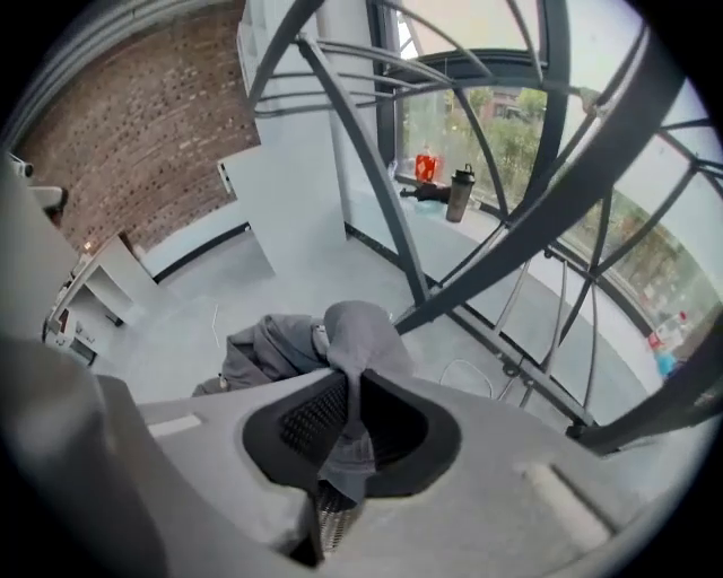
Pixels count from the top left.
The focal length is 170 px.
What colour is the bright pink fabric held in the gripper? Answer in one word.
Grey

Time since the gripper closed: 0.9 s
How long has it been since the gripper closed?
It has been 0.9 seconds since the gripper closed.

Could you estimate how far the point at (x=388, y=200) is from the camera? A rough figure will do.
178 millimetres.

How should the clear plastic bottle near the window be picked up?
Grip it gently around the middle so that the thin plastic doesn't get crushed.

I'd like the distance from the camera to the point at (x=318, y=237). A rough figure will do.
1102 millimetres.

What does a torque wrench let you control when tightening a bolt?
It lets you control how much turning force is applied to the bolt.

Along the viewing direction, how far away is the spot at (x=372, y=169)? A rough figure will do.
169 millimetres.

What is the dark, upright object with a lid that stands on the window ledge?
A drink bottle or shaker

